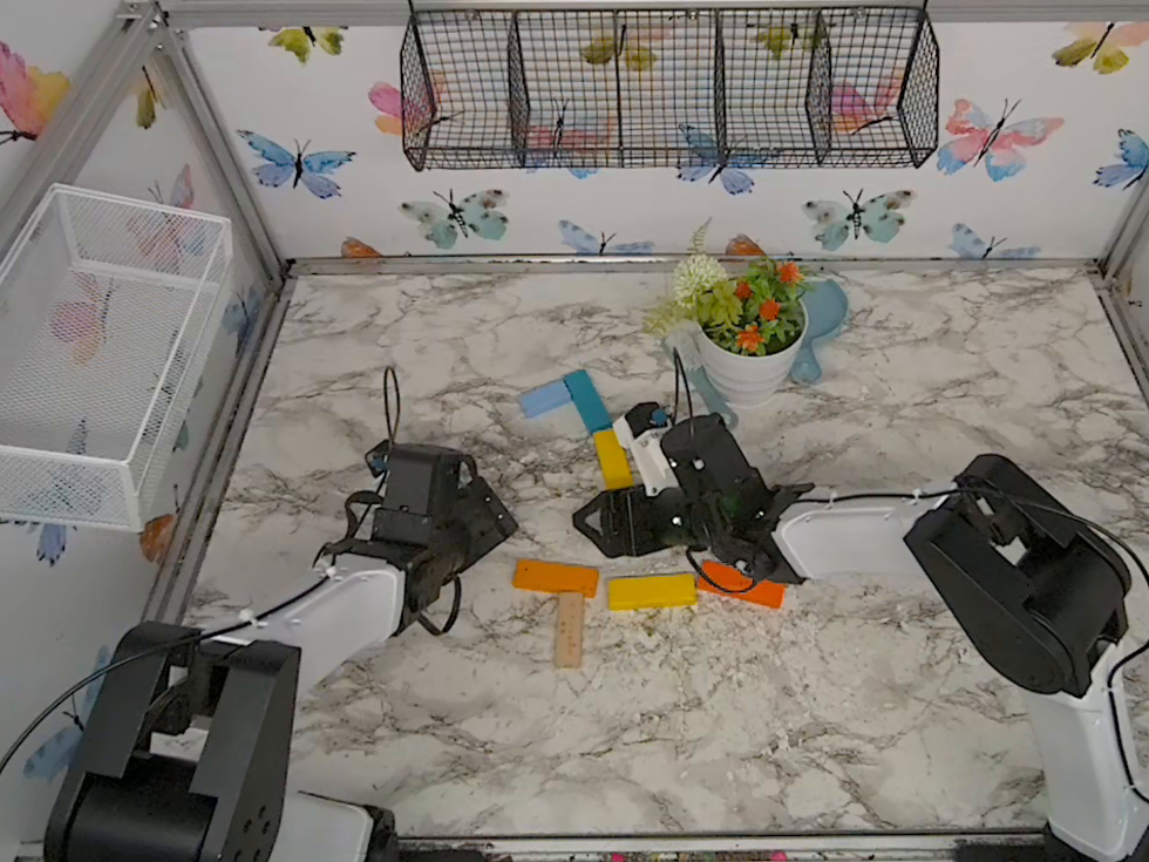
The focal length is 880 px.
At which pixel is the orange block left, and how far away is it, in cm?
(527, 574), 93.8 cm
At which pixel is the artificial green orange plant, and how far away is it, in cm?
(759, 311), 98.4 cm
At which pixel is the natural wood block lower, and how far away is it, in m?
(568, 647), 0.883 m
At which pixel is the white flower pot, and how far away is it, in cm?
(753, 379), 103.6 cm
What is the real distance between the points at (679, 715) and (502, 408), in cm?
42.4
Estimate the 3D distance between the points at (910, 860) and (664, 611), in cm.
31.4
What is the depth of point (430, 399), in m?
1.096
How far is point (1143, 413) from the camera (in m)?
1.082
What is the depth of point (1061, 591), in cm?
54.7
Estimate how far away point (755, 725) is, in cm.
85.1
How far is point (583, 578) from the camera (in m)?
0.945
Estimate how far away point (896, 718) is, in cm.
85.5
